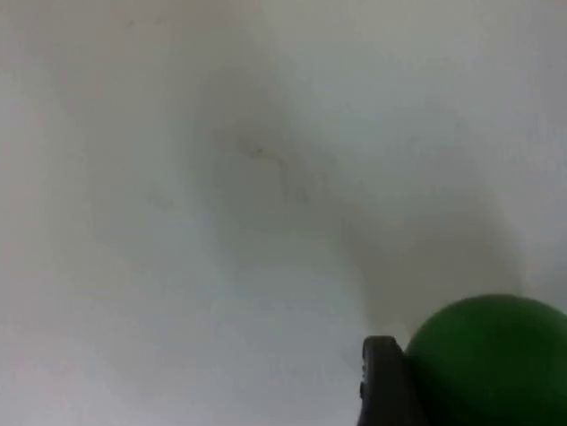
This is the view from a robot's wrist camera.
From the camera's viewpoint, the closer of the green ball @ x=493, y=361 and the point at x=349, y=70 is the green ball @ x=493, y=361.
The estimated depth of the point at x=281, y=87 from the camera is 12.8 centimetres.
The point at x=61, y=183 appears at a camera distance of 12.8 centimetres.
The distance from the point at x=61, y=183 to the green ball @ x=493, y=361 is 9.9 centimetres.
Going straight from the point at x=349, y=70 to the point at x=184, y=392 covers 9.0 centimetres.
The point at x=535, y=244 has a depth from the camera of 14.2 centimetres.
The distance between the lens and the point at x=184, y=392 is 14.2 centimetres.
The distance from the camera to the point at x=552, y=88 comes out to 13.4 centimetres.
